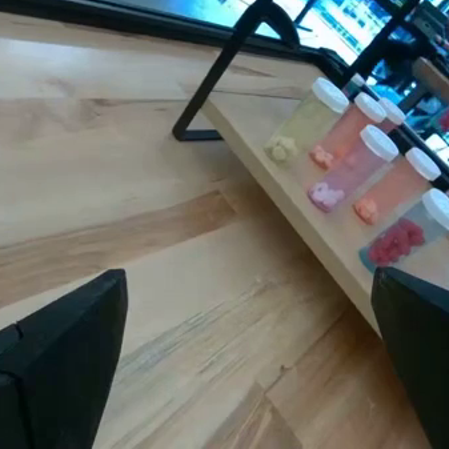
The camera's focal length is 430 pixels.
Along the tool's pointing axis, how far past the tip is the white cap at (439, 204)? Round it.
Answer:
15cm in the pointing direction.
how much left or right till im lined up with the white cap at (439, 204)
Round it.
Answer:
Should be 13cm to the right.
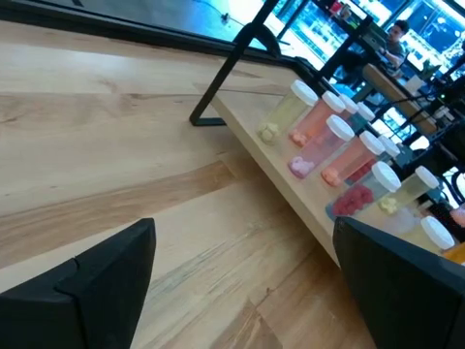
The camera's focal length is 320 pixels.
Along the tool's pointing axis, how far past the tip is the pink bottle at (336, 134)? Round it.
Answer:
17cm in the pointing direction.
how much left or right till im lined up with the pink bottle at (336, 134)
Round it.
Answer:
Should be 9cm to the right.
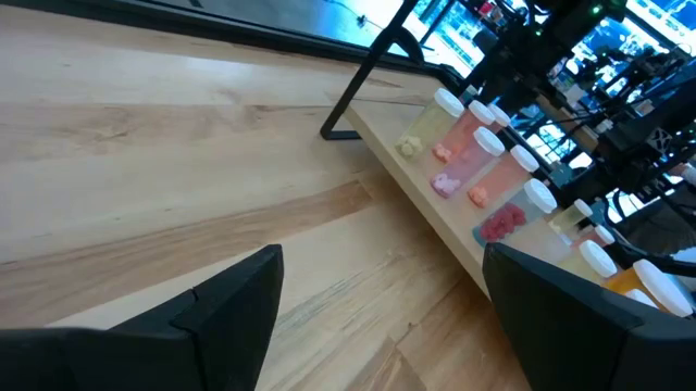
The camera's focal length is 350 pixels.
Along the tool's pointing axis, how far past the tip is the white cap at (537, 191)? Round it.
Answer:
15cm in the pointing direction.
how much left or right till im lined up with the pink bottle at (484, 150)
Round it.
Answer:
Should be 9cm to the right.
